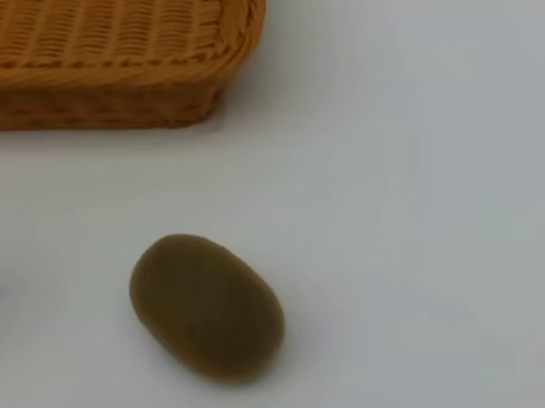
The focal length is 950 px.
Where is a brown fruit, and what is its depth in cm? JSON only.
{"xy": [207, 306], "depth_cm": 42.5}
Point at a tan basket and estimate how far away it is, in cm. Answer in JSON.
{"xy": [10, 109], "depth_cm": 54.6}
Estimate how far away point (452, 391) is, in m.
0.430
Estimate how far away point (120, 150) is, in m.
0.557
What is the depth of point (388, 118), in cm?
56.1
